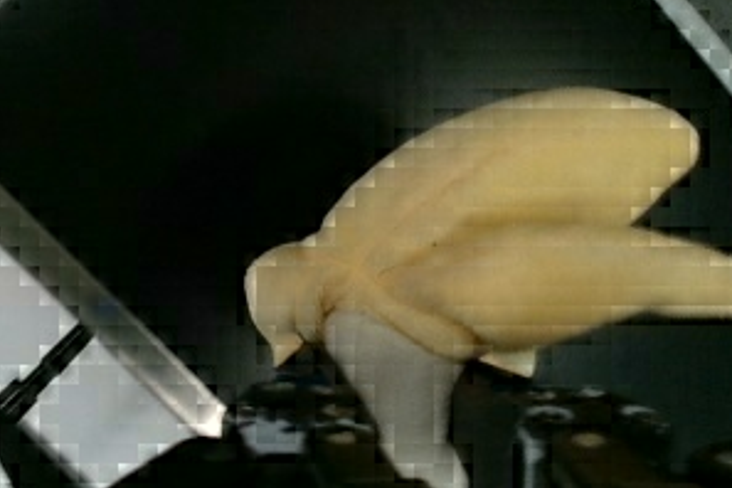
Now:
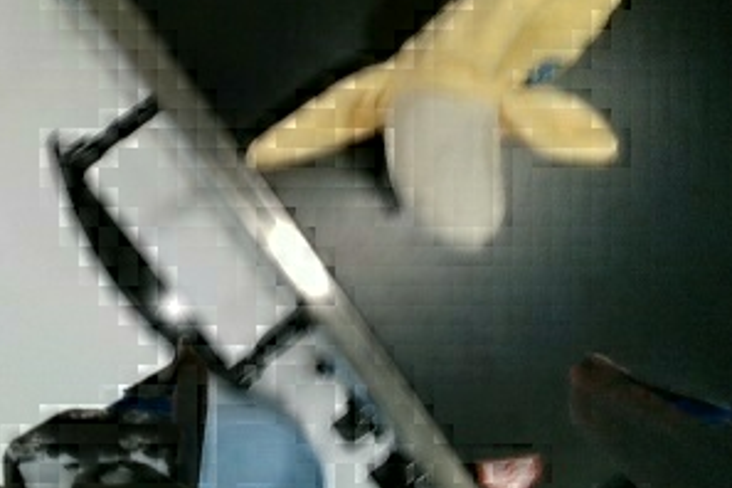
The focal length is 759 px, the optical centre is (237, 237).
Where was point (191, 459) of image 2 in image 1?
on the gripper
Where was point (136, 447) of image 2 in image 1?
on the gripper
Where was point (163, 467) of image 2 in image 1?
on the gripper
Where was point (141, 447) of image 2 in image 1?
on the gripper
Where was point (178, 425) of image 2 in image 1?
on the gripper
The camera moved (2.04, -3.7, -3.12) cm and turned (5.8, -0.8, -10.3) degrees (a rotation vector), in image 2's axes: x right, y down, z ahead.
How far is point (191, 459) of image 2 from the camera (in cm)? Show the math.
In image 1: it moves with the camera, so can't triangulate
Depth ≈ 11.7 cm
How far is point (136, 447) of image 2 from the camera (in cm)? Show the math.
In image 1: it moves with the camera, so can't triangulate
Depth ≈ 11.4 cm
